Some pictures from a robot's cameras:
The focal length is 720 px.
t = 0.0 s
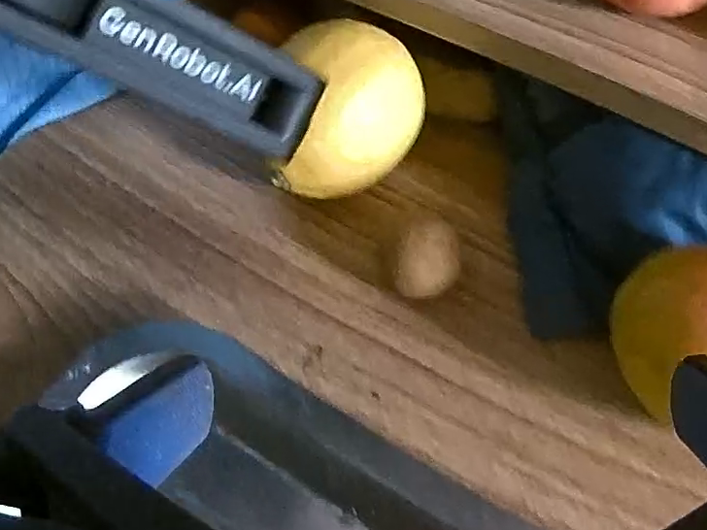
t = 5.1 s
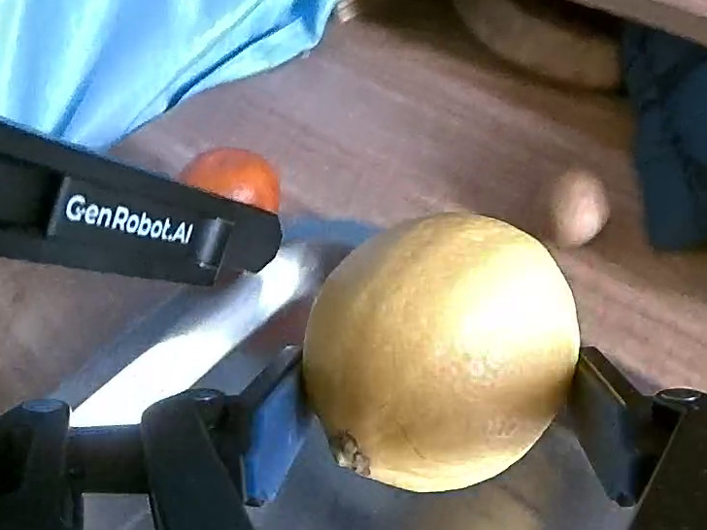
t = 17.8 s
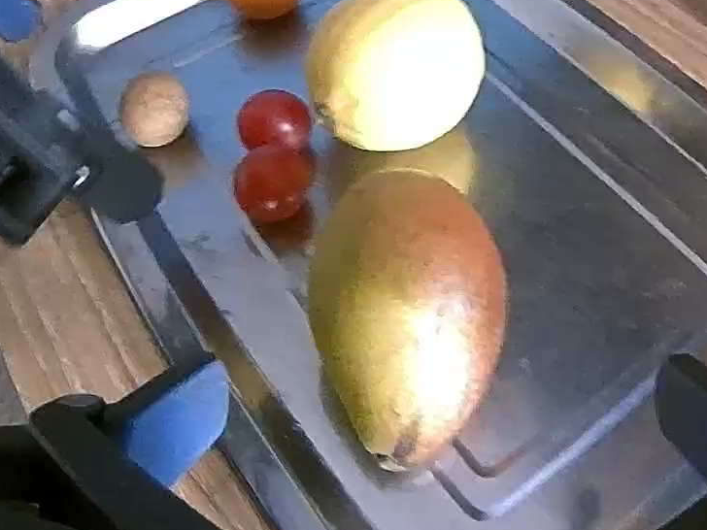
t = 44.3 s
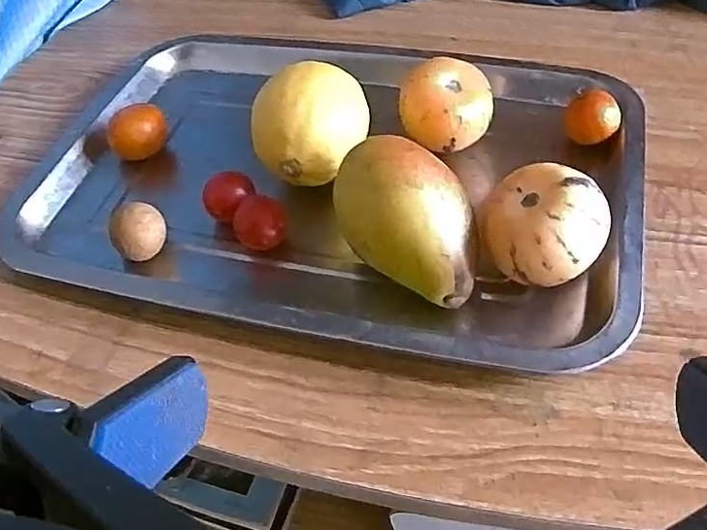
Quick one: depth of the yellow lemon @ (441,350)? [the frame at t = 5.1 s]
10.9 cm

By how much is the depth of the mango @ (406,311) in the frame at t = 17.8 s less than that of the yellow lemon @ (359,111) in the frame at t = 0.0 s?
6.2 cm

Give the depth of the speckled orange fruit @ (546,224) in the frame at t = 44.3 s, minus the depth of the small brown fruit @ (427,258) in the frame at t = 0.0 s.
6.1 cm

